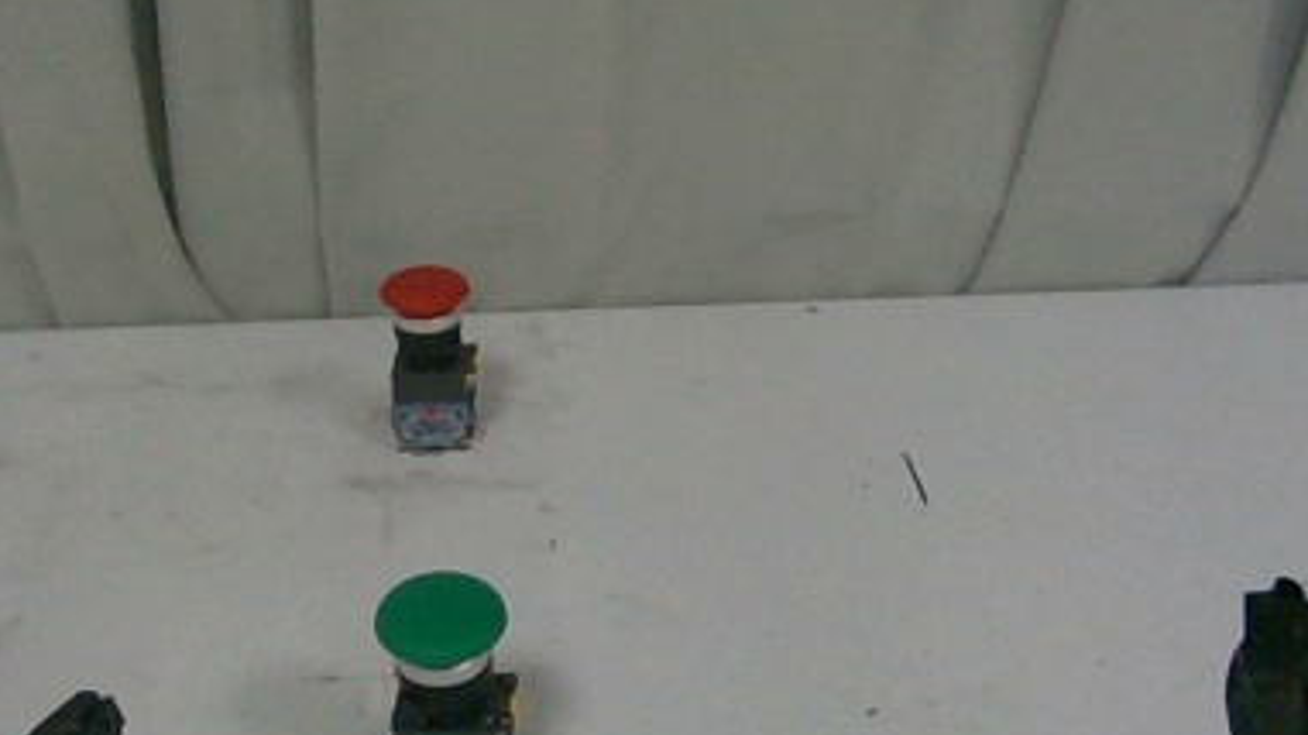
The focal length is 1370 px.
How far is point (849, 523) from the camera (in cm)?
55.6
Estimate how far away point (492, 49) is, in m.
0.618
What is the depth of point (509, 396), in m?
0.645
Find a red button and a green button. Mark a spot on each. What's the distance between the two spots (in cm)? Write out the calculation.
Red button: at (427, 290), depth ≈ 58.0 cm
Green button: at (441, 616), depth ≈ 40.3 cm
Gap in the image plane ≈ 11.0 cm
Depth gap = 58.0 - 40.3 = 17.7 cm
Distance = √(gap in the image plane² + depth gap²) = √(11.0² + 17.7²) = 20.8 cm
